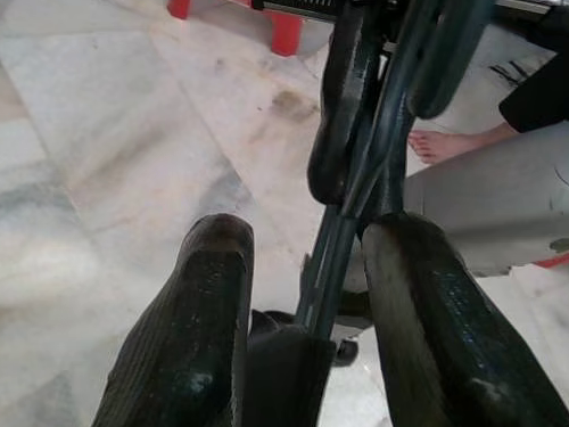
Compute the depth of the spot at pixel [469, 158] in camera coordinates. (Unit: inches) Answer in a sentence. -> The spot at pixel [469, 158] sits about 13.5 in away.
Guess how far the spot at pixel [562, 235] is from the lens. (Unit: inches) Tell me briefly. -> About 11.5 in.
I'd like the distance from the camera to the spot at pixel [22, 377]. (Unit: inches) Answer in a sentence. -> The depth is 28.7 in.
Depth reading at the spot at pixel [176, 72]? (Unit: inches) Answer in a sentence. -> The camera is 42.2 in from the spot at pixel [176, 72].
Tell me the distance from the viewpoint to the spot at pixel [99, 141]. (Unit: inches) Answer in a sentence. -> The depth is 37.0 in.
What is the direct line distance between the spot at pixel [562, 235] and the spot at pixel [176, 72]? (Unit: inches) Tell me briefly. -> Best guess: 37.7 in.
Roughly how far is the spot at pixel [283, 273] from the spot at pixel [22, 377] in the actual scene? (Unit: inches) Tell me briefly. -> ~19.0 in
